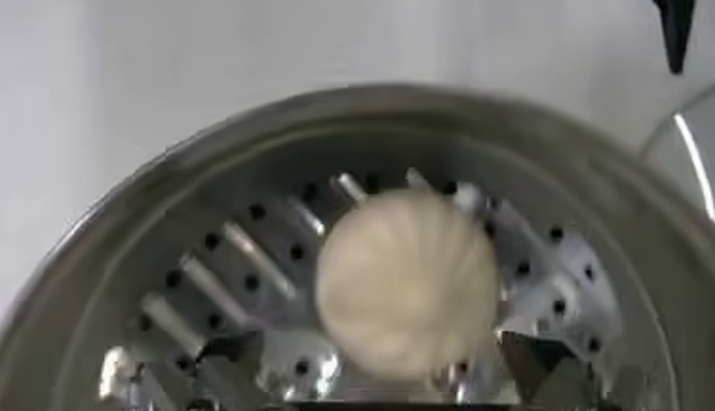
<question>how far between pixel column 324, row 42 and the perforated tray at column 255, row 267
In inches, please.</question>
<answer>Approximately 8.0 in.</answer>
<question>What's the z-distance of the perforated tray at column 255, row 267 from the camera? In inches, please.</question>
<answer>Approximately 10.7 in.</answer>
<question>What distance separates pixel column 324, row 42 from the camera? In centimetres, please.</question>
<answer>Approximately 42.0 cm.</answer>
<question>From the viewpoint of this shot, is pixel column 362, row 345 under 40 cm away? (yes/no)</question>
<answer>Yes.</answer>
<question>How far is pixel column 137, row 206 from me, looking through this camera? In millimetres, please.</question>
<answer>Approximately 225 mm.</answer>
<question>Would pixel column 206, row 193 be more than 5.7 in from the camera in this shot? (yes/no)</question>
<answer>Yes.</answer>
